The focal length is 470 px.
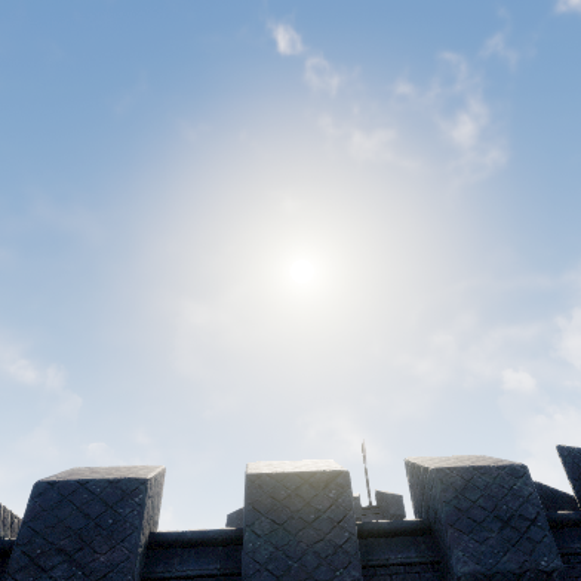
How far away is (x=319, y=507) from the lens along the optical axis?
20.5 feet

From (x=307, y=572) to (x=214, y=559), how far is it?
4.03ft

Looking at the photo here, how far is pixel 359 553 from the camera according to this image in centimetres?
603

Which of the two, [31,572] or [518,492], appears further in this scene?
[518,492]

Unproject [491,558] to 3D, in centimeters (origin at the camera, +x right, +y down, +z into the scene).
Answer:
(245, 323, 606)

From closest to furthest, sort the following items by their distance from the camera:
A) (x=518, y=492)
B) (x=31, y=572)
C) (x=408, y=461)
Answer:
(x=31, y=572) → (x=518, y=492) → (x=408, y=461)

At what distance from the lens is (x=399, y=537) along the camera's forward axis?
263 inches

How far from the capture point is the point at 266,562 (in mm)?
5892

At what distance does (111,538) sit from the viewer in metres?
5.95

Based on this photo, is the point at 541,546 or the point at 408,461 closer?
the point at 541,546

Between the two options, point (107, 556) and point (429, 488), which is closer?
point (107, 556)

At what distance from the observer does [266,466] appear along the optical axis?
7.14m

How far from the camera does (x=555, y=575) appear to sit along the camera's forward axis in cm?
602

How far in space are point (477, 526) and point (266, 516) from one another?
8.71 ft

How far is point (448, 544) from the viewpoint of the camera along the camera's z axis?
616 cm

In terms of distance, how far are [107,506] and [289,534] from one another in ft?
7.25

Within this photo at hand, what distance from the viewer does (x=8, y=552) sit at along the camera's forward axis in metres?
6.31

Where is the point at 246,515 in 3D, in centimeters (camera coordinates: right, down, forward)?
(-50, 272, 617)

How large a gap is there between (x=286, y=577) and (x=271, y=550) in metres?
0.31

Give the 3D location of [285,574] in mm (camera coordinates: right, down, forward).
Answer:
(-30, 3219, 5835)

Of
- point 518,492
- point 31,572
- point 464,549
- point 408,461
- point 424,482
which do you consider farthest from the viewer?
point 408,461

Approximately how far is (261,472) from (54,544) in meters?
2.44

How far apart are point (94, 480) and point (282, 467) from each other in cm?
240
